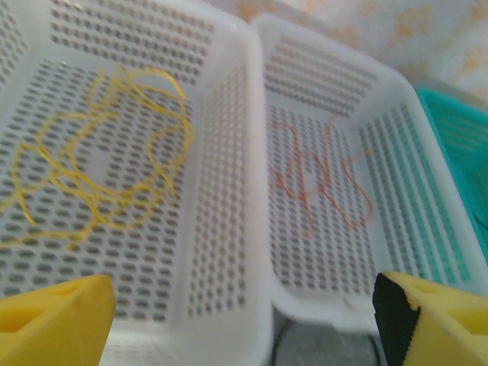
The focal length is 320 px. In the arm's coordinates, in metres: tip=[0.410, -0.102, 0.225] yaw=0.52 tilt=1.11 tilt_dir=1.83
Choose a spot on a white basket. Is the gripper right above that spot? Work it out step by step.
White basket: pixel (188, 271)
Where the gripper would land: (136, 344)
Gap right in the image ≈ 0.040 m
Gap up in the image ≈ 0.061 m
Image right, in the arm's axes = (cos(yaw), sin(yaw)) = (cos(0.52), sin(0.52)) = (0.868, 0.497)
Image up, in the arm's axes = (-sin(yaw), cos(yaw)) = (-0.497, 0.868)
Move = gap right × image right + gap up × image up = 0.040 × (0.868, 0.497) + 0.061 × (-0.497, 0.868) = (0.004, 0.073) m
Target = tip + move = (0.410, -0.102) + (0.004, 0.073) = (0.414, -0.029) m
Length of the move = √(0.004² + 0.073²) = 0.073 m
Lined up (within 0.02 m)? 0.073 ≥ 0.02, so no
